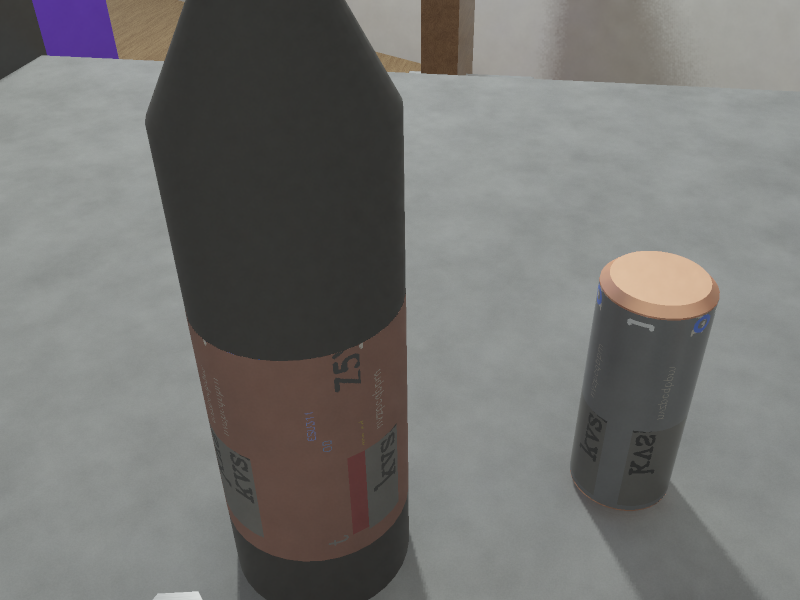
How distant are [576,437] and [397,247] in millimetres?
186

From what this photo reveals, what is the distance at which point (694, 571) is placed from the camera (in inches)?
15.17

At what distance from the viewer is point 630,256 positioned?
372 mm

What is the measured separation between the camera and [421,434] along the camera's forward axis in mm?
464

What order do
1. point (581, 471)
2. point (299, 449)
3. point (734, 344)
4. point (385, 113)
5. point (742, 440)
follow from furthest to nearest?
point (734, 344)
point (742, 440)
point (581, 471)
point (299, 449)
point (385, 113)

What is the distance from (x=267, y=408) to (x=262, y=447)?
0.074ft

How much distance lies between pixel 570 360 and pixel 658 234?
0.621ft

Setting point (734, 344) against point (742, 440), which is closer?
point (742, 440)

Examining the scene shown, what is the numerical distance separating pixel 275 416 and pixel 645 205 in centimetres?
48.8

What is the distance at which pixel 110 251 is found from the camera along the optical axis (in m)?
0.64

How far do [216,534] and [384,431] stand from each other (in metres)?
0.14

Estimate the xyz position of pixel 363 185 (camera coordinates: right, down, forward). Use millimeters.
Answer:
(-12, -37, 253)

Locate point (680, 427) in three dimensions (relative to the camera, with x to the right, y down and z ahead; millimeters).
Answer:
(138, 63, 386)

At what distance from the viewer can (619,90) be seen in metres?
0.91

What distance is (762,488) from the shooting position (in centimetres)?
42.7

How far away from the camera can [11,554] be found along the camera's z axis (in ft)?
1.31

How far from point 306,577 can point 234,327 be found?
0.14 metres

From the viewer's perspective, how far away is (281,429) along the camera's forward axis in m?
0.30

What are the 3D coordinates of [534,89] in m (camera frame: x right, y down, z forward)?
(0.158, -0.247, 0.920)

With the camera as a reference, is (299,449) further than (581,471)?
No

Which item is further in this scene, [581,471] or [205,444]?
[205,444]

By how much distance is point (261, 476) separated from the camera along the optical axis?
0.32 meters

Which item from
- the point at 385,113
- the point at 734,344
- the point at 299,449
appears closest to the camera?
the point at 385,113
